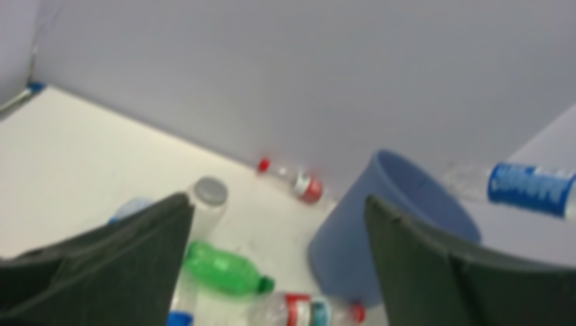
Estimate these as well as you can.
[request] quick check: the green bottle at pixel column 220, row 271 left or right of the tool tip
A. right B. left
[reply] B
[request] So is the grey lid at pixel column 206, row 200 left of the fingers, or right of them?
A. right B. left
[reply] B
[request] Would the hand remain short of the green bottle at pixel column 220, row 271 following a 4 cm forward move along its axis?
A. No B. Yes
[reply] B
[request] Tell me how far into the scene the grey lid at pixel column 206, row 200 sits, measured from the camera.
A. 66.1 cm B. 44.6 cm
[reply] B
